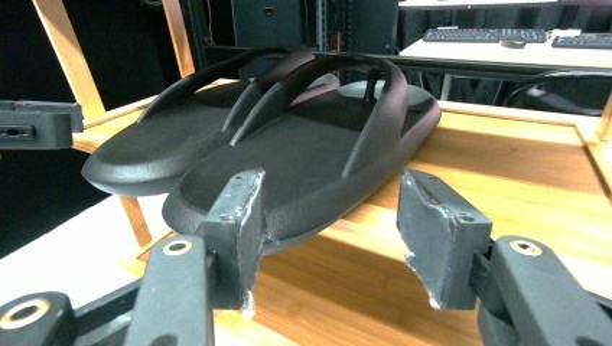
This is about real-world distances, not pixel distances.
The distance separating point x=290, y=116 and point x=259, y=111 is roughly 0.036 m.
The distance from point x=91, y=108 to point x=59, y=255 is 0.232 m.
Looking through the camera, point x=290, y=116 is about 0.260 m away.
